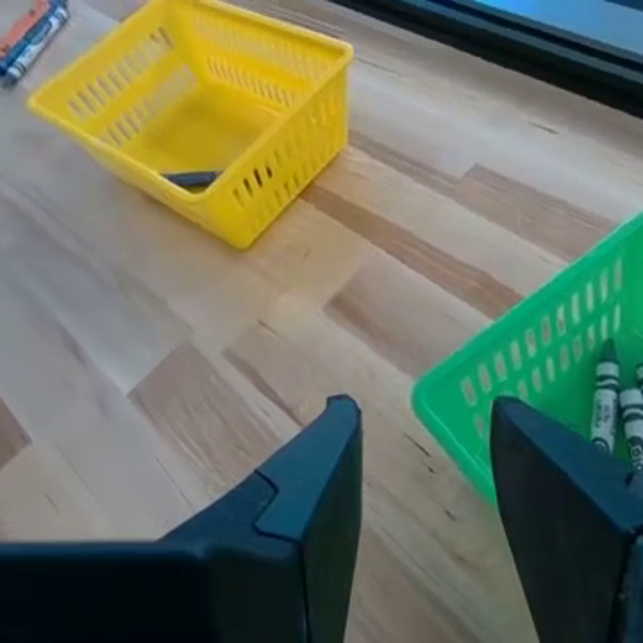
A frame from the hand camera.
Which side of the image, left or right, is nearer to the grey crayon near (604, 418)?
Right
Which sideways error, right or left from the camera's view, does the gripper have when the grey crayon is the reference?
Left
